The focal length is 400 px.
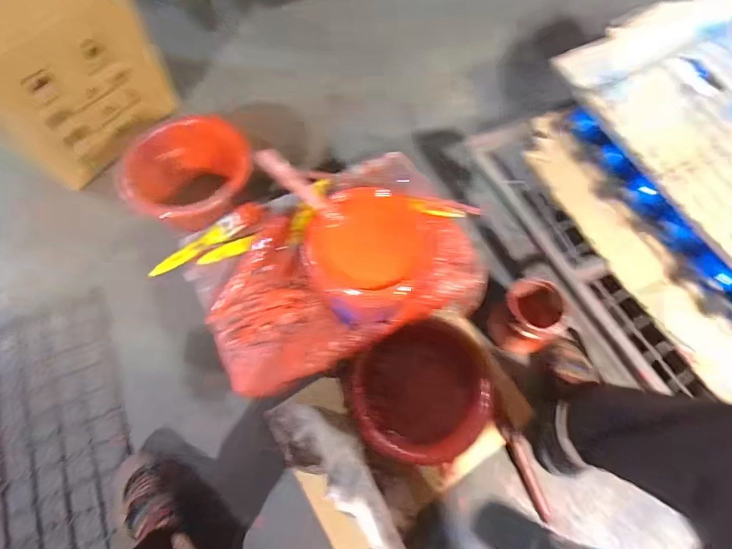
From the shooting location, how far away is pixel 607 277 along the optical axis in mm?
689

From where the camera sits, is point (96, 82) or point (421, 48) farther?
point (421, 48)

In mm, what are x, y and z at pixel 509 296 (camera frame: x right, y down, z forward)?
(230, 35, 639)

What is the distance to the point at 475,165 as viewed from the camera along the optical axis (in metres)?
0.748

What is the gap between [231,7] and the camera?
91.6 cm

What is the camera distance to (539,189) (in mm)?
716

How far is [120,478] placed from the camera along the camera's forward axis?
582 mm

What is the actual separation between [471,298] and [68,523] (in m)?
0.686

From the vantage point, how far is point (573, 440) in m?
0.556

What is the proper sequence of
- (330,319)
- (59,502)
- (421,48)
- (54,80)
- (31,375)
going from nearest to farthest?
1. (330,319)
2. (59,502)
3. (31,375)
4. (54,80)
5. (421,48)

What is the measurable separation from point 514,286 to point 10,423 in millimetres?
847

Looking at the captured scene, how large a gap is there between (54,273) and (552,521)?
88.7 centimetres

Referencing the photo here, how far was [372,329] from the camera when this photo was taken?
54.8 centimetres

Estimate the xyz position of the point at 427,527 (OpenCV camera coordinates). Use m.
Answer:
(0.092, 0.380, 0.600)

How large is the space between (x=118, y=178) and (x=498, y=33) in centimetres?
97.6

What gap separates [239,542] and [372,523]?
0.197 meters

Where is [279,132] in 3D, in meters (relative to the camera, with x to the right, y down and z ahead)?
(-0.185, -0.306, 0.858)

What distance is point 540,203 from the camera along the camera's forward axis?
28.09 inches

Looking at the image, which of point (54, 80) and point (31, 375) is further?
point (54, 80)

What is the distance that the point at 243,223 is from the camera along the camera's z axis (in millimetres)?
586

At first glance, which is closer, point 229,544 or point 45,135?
point 229,544

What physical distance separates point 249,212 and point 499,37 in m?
0.875

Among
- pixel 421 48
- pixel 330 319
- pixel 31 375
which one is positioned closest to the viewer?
pixel 330 319
